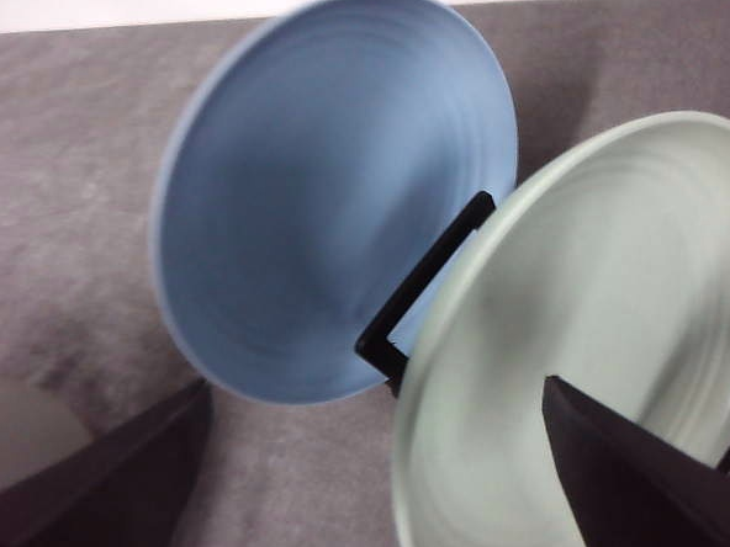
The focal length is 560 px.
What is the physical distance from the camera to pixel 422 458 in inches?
6.50

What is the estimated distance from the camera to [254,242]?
25.7cm

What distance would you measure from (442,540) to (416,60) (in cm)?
20.3

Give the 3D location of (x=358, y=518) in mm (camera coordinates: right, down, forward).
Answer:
(-4, 137, 316)

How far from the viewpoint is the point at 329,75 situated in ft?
0.80

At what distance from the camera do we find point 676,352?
0.803 ft

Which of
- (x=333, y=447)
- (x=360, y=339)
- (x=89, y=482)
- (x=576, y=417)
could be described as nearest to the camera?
(x=89, y=482)

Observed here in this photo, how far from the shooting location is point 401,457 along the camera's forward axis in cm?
15.6

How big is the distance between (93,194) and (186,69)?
148mm

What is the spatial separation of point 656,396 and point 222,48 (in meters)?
0.48

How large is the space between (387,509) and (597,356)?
15.5 cm

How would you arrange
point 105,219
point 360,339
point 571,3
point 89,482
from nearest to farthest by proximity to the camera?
1. point 89,482
2. point 360,339
3. point 571,3
4. point 105,219

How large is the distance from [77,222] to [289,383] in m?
0.33

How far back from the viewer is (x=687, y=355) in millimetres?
246

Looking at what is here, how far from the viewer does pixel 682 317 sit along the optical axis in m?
0.24

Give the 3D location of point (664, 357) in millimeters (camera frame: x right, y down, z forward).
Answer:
(131, 37, 243)

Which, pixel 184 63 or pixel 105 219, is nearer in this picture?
pixel 105 219

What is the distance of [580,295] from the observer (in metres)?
0.21

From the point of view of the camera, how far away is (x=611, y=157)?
0.560 feet

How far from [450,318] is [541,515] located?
0.12m

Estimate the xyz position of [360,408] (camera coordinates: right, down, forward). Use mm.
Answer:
(-3, 82, 342)

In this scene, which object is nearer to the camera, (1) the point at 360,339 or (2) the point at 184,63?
(1) the point at 360,339

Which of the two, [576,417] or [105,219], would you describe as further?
[105,219]
